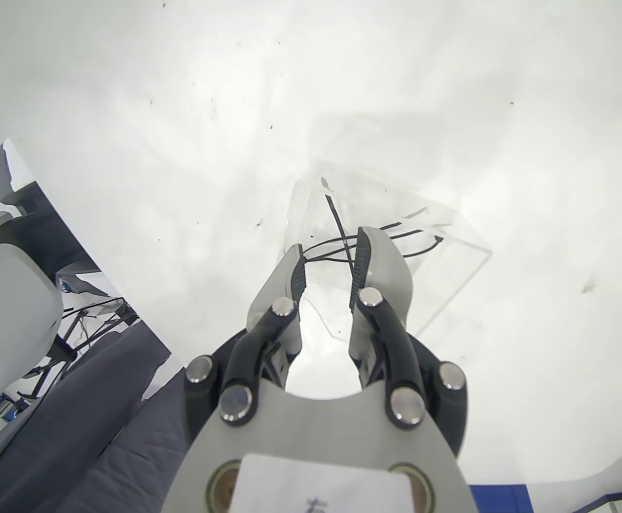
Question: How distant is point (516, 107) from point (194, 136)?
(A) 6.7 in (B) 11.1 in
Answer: (A)

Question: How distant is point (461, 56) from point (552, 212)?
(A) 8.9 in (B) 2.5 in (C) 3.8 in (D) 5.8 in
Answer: (C)

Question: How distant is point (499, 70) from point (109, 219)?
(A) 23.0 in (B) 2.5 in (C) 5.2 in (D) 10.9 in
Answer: (D)

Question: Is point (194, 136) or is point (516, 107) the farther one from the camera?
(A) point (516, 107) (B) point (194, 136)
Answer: (B)

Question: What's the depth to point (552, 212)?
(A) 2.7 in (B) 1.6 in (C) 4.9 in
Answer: (C)

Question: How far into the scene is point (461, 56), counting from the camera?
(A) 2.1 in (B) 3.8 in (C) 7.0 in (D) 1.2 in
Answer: (B)

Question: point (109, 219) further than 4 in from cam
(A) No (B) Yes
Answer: (B)

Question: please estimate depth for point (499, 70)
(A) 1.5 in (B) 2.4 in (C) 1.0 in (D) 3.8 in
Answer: (D)

